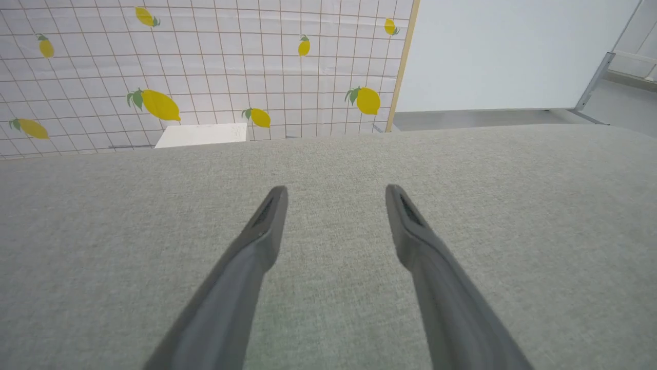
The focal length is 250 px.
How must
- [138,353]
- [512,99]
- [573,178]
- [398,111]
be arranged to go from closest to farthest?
[138,353]
[573,178]
[398,111]
[512,99]

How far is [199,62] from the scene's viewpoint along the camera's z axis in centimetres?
62.0

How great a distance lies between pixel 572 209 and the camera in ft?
0.65

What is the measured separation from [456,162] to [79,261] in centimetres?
29.7

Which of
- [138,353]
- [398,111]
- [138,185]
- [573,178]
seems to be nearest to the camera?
[138,353]

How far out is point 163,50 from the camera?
1.922ft

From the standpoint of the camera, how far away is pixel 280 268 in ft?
0.46

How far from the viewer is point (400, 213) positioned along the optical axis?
9.2 cm

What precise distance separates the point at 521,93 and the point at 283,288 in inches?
56.51

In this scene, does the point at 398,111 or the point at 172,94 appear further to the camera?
the point at 398,111

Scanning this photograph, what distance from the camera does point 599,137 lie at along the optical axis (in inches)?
13.44

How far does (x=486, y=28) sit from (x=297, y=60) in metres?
0.75

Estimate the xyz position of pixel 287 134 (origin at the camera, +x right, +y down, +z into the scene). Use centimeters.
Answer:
(-12.3, -12.9, 79.4)

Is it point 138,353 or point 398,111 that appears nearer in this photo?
point 138,353

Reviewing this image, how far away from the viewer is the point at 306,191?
0.20m

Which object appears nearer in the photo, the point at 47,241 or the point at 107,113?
the point at 47,241

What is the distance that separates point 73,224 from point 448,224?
0.825 feet

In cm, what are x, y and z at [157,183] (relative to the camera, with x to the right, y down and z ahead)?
(-13.3, 0.7, 19.6)

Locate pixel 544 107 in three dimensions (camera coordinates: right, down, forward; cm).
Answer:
(110.1, -34.1, 121.8)

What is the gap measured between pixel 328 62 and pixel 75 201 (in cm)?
63.8

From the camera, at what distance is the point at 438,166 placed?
0.24 meters

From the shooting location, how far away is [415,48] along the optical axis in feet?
2.94

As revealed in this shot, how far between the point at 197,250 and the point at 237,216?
0.108ft
